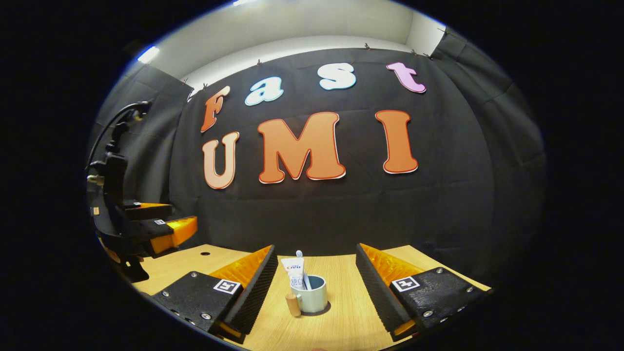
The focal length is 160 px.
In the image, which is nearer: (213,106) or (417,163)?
(417,163)

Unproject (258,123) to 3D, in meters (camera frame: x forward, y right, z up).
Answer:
(0.692, -0.273, 0.314)

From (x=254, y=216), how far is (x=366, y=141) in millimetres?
617

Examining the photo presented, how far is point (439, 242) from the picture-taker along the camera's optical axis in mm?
499

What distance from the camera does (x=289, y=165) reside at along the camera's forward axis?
638 mm

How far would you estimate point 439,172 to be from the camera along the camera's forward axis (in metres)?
0.52

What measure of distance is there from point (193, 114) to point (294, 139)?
939 mm

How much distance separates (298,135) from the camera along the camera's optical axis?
2.092 ft

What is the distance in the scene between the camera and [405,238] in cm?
54.7

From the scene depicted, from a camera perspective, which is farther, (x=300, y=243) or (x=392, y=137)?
(x=300, y=243)

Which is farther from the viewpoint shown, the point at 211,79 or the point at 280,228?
the point at 211,79

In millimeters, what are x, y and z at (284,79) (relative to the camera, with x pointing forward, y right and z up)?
(693, -160, 634)

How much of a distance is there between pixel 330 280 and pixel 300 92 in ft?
2.93

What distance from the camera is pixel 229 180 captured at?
714mm

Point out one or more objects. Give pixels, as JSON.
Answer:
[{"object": "small round knob handle", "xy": [292, 304]}, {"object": "worktop", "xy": [341, 321]}, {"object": "dark coaster", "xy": [325, 310]}, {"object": "toothpaste", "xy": [294, 270]}]

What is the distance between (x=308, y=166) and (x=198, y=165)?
2.327 feet

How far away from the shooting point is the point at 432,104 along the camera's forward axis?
1.732 feet

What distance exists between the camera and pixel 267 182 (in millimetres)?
661
